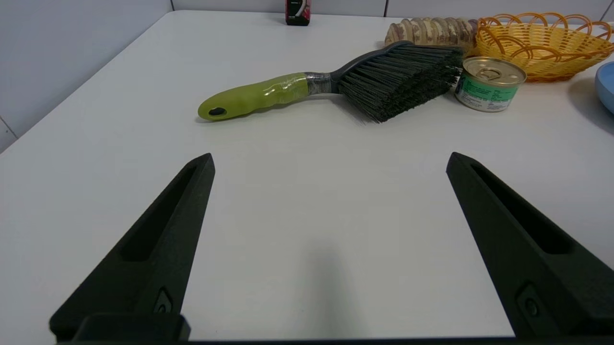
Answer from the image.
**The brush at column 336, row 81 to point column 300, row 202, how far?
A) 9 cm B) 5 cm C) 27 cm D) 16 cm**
D

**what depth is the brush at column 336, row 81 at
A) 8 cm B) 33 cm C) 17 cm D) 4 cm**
B

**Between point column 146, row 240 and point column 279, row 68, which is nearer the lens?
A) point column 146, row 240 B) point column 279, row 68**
A

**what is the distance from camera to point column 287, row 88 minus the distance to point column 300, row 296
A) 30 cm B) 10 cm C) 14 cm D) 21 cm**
C

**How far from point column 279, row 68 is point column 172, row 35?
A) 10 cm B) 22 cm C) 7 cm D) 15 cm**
B

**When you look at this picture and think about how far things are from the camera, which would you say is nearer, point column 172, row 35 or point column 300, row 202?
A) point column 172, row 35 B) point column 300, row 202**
B

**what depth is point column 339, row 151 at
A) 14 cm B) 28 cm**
B

